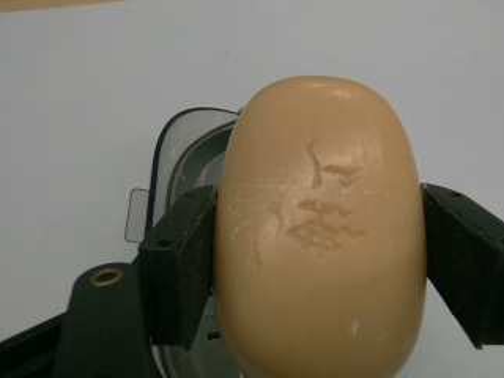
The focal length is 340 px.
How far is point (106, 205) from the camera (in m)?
0.188
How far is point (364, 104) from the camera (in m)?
0.089
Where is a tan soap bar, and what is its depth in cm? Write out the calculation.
Position in the image: (320, 238)
Opposite edges: (216, 227), (422, 227)
Size in the image = 422 - 216 = 206 px
Actual size ≈ 5.0 cm
Depth = focal length × actual size / size in the image = 340 × 5.0 / 206 = 8.3 cm
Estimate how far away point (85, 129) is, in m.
0.216
